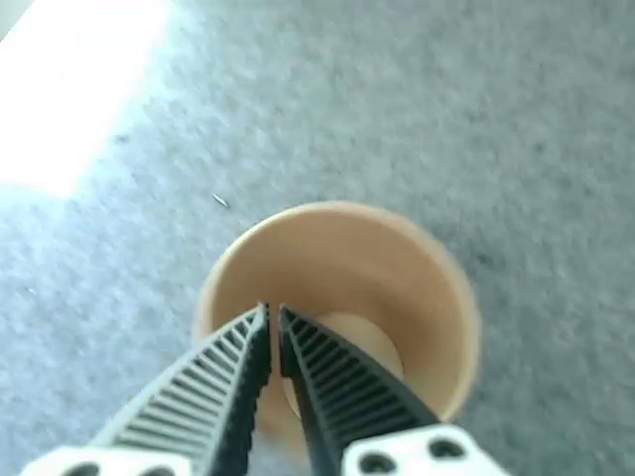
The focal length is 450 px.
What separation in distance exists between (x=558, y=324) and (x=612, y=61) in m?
0.147

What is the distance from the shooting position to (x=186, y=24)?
0.931 ft

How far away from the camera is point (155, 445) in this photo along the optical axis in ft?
0.261

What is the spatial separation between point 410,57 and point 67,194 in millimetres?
210

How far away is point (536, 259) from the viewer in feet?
0.717

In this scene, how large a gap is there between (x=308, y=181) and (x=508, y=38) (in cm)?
13.7

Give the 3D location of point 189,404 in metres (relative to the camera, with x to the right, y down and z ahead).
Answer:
(-0.025, 0.033, 0.090)

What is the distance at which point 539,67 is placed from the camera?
246 mm

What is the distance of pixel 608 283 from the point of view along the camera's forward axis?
0.695 feet

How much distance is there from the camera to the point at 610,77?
0.783ft

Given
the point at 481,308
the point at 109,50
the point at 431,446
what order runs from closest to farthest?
the point at 431,446 → the point at 481,308 → the point at 109,50

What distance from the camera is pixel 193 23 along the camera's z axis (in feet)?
0.927

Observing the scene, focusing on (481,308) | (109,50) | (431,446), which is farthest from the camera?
(109,50)

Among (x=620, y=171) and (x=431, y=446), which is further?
(x=620, y=171)

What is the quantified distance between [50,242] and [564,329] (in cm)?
27.0

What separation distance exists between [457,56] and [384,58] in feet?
0.136

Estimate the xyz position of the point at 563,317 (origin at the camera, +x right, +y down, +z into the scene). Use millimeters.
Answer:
(116, 36, 210)

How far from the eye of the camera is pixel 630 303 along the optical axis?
8.18 inches

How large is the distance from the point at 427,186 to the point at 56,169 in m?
0.214

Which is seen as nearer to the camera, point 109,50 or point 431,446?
point 431,446

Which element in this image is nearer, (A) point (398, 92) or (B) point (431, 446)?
(B) point (431, 446)

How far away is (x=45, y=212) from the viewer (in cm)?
25.7

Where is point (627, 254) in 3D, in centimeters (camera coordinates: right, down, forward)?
(14.9, 0.7, 21.4)
